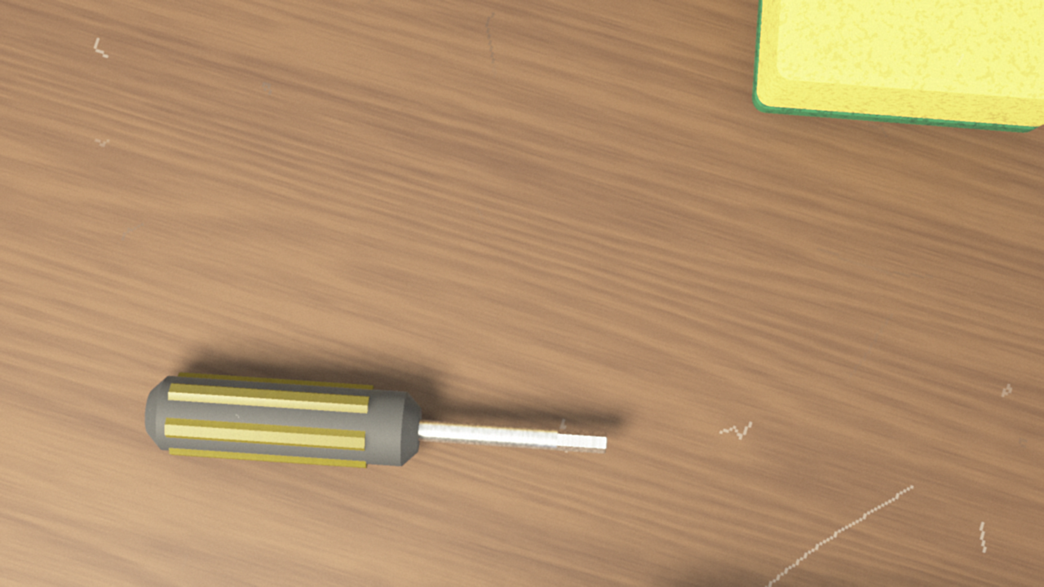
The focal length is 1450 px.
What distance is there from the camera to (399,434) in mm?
285

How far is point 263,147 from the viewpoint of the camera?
1.003 feet

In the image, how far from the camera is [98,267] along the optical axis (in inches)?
11.96

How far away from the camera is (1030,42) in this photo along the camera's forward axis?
10.76 inches

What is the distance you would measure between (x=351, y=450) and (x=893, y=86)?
0.413 ft

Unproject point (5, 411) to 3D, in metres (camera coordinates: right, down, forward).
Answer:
(-0.107, 0.024, 0.301)

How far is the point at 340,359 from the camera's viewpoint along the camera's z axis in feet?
0.99

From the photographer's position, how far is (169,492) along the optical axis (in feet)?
0.98

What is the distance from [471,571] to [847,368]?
0.290 feet

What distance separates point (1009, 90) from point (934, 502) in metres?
0.09

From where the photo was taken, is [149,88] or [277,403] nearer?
[277,403]

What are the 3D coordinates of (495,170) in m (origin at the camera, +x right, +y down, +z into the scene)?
(-0.006, -0.026, 0.305)

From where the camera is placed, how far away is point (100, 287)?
303mm

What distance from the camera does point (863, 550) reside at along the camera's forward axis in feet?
0.98

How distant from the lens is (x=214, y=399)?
0.29 metres

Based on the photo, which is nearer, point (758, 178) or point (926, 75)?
point (926, 75)

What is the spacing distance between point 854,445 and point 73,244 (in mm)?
168

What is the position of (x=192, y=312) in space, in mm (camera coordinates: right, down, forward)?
(-69, 4, 303)

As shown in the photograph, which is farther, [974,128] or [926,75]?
[974,128]

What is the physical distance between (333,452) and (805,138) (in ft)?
0.39

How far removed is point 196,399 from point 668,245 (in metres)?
0.10
